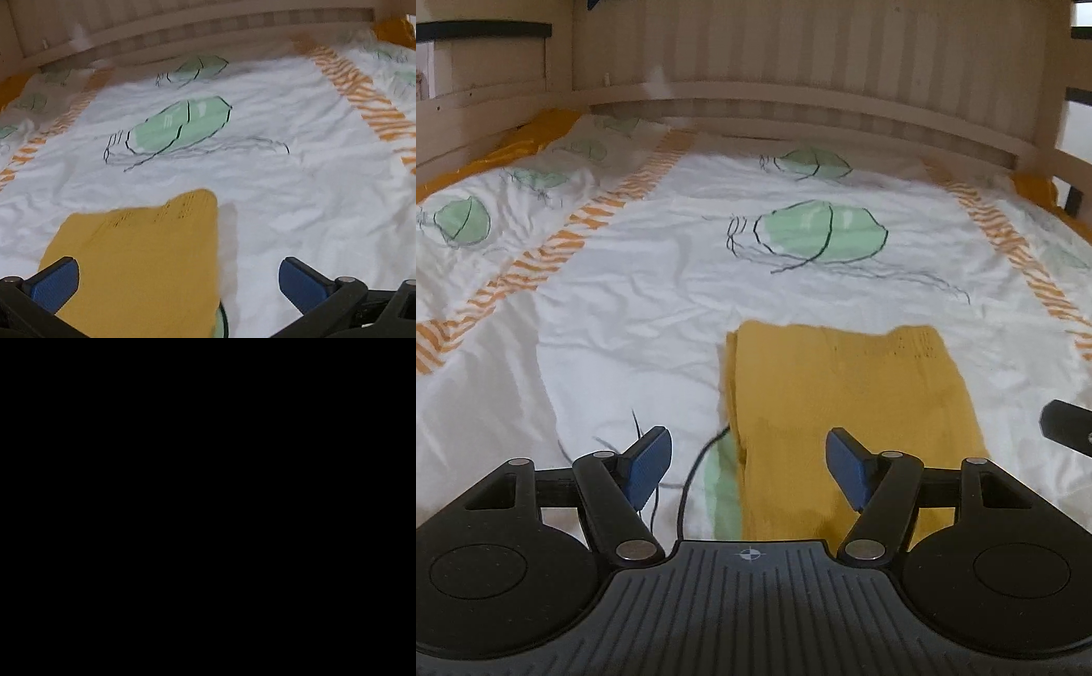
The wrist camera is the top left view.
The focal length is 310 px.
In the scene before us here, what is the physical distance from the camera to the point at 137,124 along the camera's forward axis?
73.3 centimetres

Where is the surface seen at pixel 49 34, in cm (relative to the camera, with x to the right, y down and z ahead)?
(-78.7, -70.7, 132.5)

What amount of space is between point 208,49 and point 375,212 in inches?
44.35

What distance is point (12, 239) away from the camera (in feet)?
1.307

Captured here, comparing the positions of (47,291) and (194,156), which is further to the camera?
(194,156)

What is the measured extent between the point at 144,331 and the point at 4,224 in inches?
14.71

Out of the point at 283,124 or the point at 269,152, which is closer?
the point at 269,152

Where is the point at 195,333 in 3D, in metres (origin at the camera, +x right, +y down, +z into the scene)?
(-0.008, 0.123, 0.209)

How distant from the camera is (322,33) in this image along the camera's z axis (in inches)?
46.90

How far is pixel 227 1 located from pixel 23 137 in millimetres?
1026

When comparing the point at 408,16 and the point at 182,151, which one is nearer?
the point at 182,151

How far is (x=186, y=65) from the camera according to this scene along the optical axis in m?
1.161

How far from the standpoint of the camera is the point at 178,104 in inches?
30.59

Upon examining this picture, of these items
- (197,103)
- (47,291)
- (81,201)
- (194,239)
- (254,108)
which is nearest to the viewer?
(47,291)

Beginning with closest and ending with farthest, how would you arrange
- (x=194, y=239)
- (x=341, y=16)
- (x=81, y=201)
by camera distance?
1. (x=194, y=239)
2. (x=81, y=201)
3. (x=341, y=16)

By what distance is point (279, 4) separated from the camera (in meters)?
1.225

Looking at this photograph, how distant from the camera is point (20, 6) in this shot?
123.7cm

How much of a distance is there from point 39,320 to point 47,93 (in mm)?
1259

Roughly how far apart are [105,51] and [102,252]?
4.312ft

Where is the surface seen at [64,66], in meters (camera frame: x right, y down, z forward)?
(-0.717, -0.536, 1.389)

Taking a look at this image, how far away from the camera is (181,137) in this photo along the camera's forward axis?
2.054 feet

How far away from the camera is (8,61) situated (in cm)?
126.3

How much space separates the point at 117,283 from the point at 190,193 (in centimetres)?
13.2
